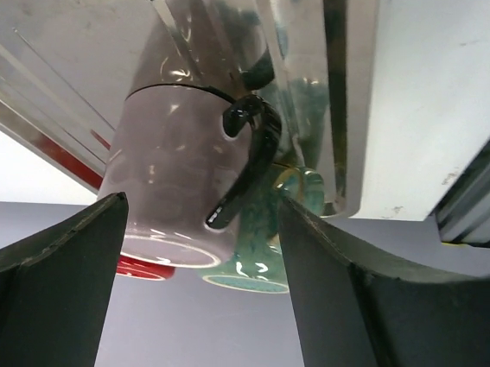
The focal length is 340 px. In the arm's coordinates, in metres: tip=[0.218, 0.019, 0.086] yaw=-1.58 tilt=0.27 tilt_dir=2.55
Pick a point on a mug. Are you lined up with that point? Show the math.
Mug: at (193, 150)
Spot straight below the gripper: (225, 73)
Error right in the picture ≈ -0.010 m
Error up in the picture ≈ -0.015 m
Picture right, in the arm's axes = (cos(yaw), sin(yaw)) = (cos(-1.58), sin(-1.58)) = (-0.009, -1.000)
Picture up, in the arm's axes = (-sin(yaw), cos(yaw)) = (1.000, -0.009)
Move = error right · picture right + error up · picture up = -0.010 · (-0.009, -1.000) + (-0.015) · (1.000, -0.009) = (-0.015, 0.010) m
Goal = tip + move = (0.218, 0.019) + (-0.015, 0.010) = (0.203, 0.029) m
Length of the move = √((-0.015)² + 0.010²) = 0.018 m
Lined up (within 0.02 m)? 0.018 < 0.02, so yes
